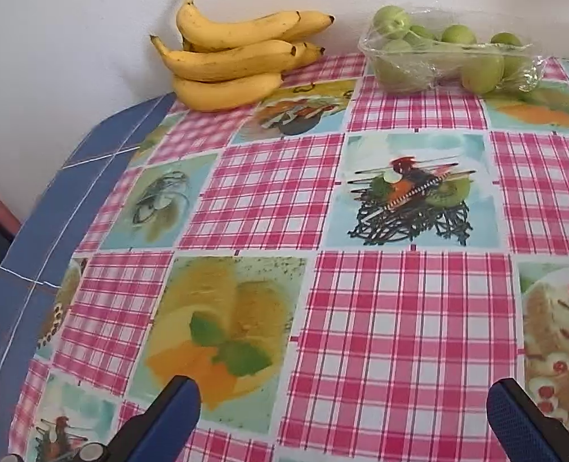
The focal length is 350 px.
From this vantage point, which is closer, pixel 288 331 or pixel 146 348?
pixel 288 331

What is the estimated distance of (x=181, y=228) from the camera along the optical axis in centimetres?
29.8

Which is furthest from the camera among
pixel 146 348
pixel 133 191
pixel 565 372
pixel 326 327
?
pixel 133 191

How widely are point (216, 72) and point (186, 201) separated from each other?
0.600ft

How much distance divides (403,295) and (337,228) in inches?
2.73

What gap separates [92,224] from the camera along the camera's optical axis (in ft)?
1.233

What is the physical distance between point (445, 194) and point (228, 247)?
16.3 cm

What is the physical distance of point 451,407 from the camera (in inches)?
5.48

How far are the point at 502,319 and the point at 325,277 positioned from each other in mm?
110

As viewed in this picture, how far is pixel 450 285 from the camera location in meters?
0.180

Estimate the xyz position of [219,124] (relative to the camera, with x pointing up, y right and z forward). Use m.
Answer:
(0.128, -0.080, 0.399)

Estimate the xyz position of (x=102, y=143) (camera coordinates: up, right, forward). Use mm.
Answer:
(165, -331, 551)

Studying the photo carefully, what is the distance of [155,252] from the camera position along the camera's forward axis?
0.952ft

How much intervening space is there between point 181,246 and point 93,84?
540 millimetres

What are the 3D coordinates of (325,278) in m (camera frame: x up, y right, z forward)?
(-0.030, 0.025, 0.214)

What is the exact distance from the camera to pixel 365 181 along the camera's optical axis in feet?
0.837

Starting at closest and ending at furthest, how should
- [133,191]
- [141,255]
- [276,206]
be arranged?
[276,206], [141,255], [133,191]

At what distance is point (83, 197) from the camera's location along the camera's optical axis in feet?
1.442

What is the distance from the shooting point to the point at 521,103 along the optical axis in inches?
10.18

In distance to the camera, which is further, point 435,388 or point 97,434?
point 97,434

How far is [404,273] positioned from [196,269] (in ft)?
0.499

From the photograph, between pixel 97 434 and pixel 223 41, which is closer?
pixel 97 434

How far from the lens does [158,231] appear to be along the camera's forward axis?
310 mm
